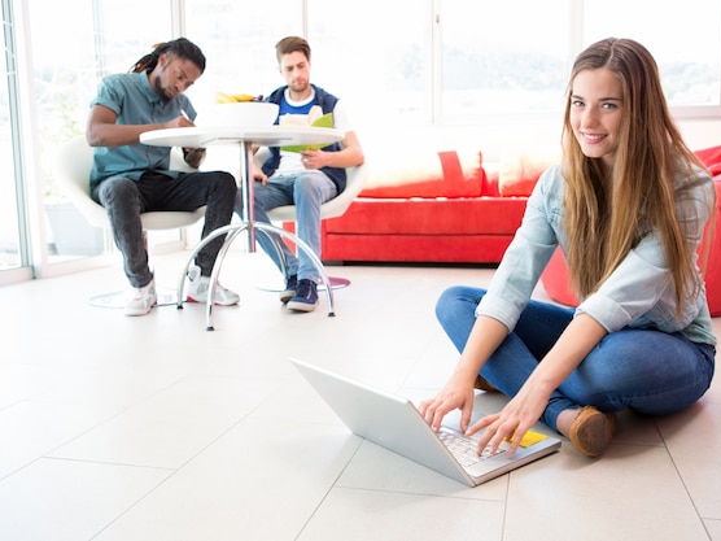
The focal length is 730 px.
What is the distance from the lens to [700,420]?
154 cm

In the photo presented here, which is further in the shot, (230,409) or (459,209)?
(459,209)

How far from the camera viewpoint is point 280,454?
55.0 inches

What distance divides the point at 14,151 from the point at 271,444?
118 inches

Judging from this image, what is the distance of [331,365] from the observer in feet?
6.75

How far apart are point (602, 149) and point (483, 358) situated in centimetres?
44

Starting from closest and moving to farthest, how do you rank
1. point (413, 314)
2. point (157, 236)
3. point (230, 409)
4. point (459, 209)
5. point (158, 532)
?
point (158, 532), point (230, 409), point (413, 314), point (459, 209), point (157, 236)

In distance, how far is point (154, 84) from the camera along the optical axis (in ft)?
9.81

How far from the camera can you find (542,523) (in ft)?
3.57

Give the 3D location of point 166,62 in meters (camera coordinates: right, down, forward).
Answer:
(-0.76, -0.82, 2.91)

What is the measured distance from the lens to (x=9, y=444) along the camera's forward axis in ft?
4.88

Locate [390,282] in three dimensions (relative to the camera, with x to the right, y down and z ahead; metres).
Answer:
(0.15, 0.06, 3.62)

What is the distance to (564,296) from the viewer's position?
285 cm

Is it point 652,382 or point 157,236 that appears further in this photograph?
point 157,236

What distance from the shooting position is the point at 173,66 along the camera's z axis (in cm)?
289

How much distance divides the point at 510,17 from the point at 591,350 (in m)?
4.11

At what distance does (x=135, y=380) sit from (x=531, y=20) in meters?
4.00

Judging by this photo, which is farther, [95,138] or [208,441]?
[95,138]

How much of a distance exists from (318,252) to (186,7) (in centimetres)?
309

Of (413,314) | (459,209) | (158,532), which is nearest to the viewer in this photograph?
(158,532)

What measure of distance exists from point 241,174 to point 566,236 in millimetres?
1683

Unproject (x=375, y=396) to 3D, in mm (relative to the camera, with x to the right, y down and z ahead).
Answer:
(24, 205, 1195)

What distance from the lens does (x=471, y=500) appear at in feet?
3.84
